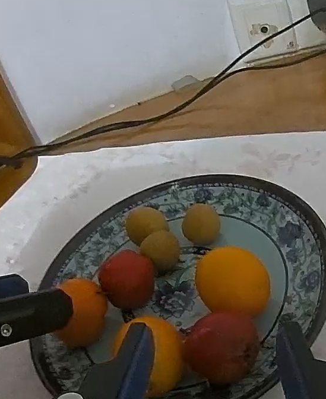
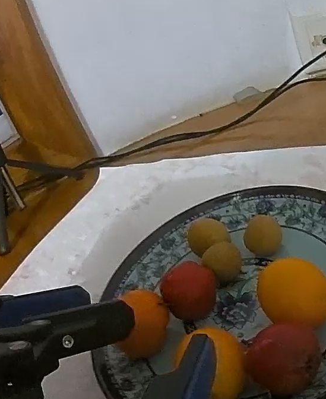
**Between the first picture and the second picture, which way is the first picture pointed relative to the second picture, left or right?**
right

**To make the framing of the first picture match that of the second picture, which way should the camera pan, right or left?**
left

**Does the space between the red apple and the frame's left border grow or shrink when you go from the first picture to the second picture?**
grow

